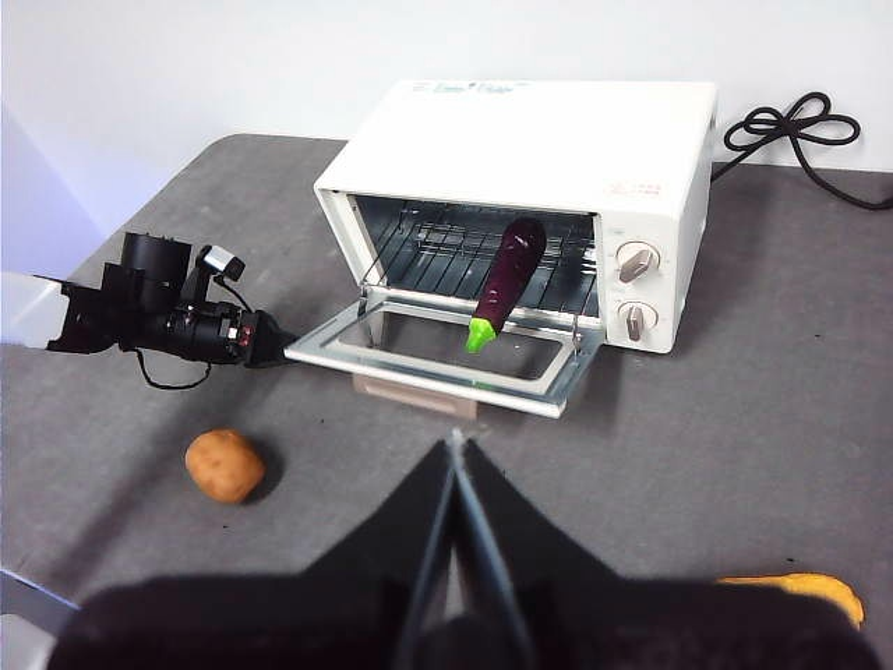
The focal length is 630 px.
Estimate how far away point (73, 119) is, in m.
1.330
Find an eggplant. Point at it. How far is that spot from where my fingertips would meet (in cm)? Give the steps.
Where the fingertips would meet: pixel (457, 454), depth ≈ 13.4 cm
Eggplant: pixel (505, 279), depth ≈ 60.8 cm
Ahead = object depth - fingertip depth = 60.8 - 13.4 = 47.4 cm
Right of the fingertips ≈ 4.6 cm
Down from the fingertips ≈ -7.7 cm
Straight-line distance = √(ahead² + right² + down²) = √(47.4² + 4.6² + (-7.7)²) = 48.2 cm
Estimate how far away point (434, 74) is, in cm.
92.2
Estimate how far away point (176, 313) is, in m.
0.632
